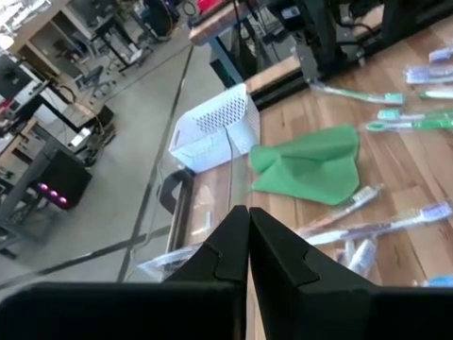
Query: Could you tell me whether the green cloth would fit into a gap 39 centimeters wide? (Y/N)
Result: Y
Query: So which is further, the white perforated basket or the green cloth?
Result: the white perforated basket
